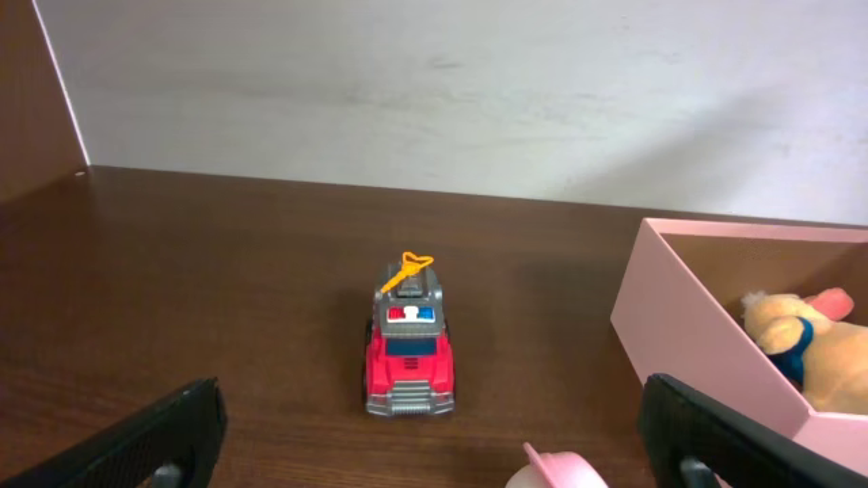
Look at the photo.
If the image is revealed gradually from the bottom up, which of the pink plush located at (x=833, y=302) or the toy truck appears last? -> The pink plush.
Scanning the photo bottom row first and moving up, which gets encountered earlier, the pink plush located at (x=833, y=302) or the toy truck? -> The toy truck.
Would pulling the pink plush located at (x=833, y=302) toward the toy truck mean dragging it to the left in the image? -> Yes.
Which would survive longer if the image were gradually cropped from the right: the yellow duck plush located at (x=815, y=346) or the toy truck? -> The toy truck.
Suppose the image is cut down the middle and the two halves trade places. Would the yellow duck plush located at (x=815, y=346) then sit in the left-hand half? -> Yes.
